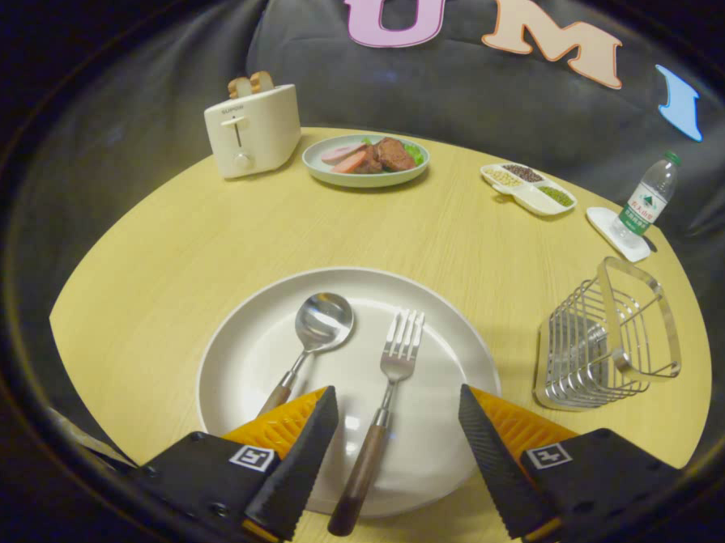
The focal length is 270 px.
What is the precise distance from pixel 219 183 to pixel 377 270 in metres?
0.396

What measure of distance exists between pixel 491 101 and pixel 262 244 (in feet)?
1.979

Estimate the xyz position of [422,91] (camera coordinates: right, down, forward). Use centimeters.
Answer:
(12.0, -51.5, 49.8)

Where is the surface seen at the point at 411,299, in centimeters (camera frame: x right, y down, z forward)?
(4.1, 2.7, 21.7)

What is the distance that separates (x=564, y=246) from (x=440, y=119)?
482mm

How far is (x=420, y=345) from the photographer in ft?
0.646

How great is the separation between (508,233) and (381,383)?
10.47 inches

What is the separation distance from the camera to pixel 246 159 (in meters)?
0.375

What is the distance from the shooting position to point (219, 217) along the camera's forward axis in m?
0.348

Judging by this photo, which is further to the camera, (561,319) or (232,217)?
(232,217)

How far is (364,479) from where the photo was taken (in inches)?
4.42

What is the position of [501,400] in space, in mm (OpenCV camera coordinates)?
(71, 78, 110)

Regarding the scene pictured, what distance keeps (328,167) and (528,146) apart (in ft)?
1.578

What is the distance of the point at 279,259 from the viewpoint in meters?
0.283

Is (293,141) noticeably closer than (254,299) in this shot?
No

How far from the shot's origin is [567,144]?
0.422m

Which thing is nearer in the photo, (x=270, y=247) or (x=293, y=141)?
(x=270, y=247)

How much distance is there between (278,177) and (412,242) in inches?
10.79

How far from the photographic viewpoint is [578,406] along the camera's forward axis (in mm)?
131

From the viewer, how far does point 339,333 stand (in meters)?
0.203

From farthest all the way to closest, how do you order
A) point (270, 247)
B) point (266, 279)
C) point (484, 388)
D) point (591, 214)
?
point (591, 214), point (270, 247), point (266, 279), point (484, 388)

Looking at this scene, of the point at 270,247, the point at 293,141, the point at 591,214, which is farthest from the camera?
the point at 293,141

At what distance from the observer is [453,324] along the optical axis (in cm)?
19.5
